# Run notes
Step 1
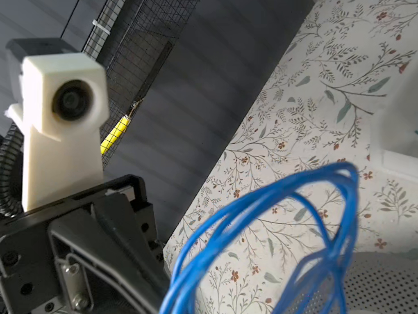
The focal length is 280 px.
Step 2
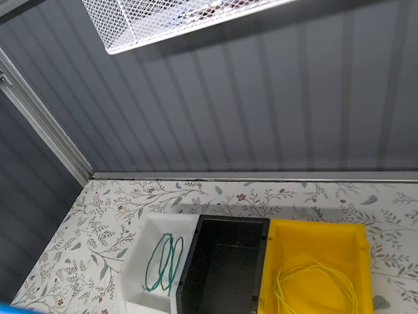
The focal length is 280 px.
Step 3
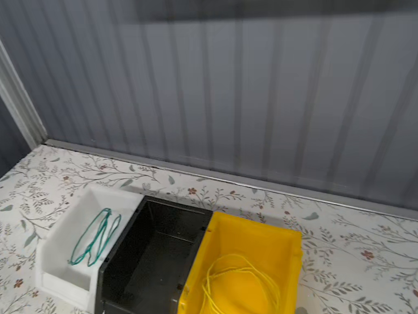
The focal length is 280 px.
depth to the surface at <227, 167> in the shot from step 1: 67 cm
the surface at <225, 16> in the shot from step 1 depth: 68 cm
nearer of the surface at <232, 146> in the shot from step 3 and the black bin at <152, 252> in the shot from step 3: the black bin at <152, 252> in the shot from step 3
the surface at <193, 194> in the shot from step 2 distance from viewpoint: 65 cm
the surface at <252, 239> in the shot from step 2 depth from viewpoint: 49 cm
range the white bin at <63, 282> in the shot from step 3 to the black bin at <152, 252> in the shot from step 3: 15 cm
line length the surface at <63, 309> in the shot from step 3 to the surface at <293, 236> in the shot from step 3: 36 cm
